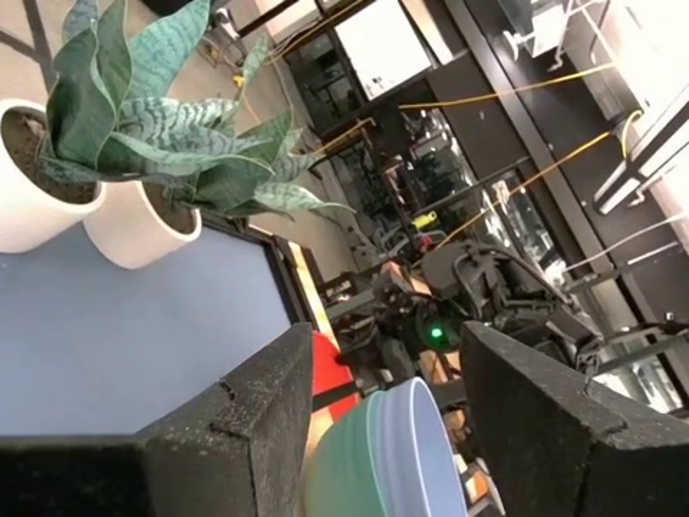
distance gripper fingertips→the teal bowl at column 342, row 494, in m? 0.212 m
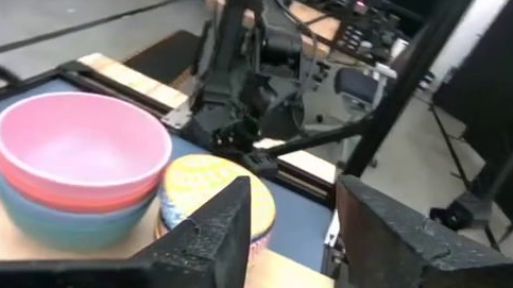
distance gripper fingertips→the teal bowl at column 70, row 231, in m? 0.270 m
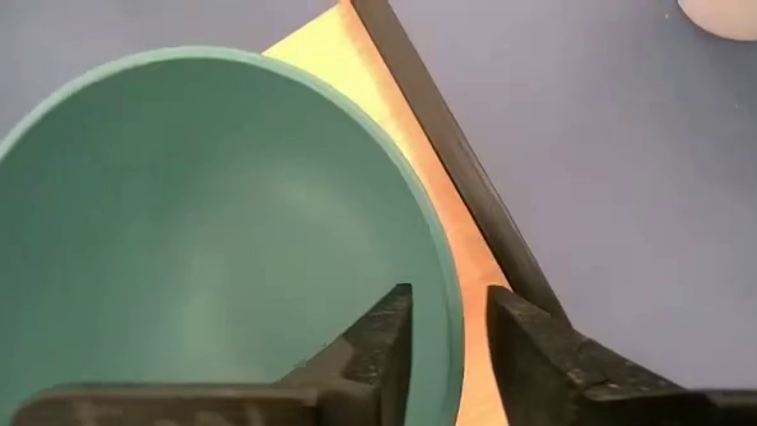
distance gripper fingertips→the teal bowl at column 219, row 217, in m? 0.092 m
